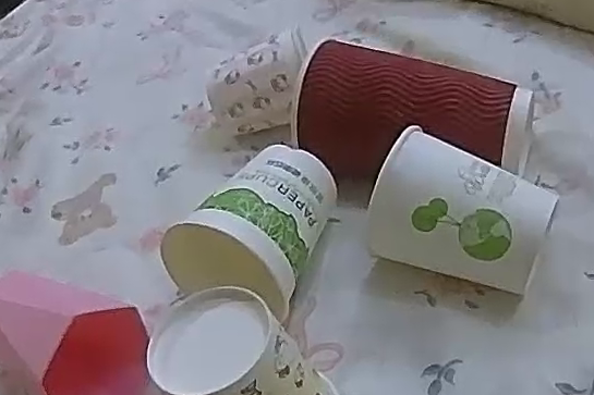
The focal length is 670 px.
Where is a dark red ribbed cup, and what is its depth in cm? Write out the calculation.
Position in the image: (412, 109)
Edge pixels: (298, 102), (503, 146)
Size in pixels = sqrt((503 - 298)**2 + (146 - 102)**2) = 210 px
Real size ~ 11.8 cm
Depth = focal length * real size / size in pixels = 670 * 11.8 / 210 = 37.6 cm
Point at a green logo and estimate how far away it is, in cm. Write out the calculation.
Position in the image: (470, 229)
Edge pixels: (410, 218), (511, 240)
Size in pixels = sqrt((511 - 410)**2 + (240 - 218)**2) = 103 px
Real size ~ 4.8 cm
Depth = focal length * real size / size in pixels = 670 * 4.8 / 103 = 31.2 cm
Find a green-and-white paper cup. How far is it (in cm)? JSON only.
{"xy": [254, 232], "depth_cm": 31.1}
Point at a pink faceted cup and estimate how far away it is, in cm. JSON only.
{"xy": [68, 353], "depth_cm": 28.7}
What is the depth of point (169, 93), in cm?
53.5
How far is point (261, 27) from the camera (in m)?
0.586
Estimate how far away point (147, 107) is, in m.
0.526
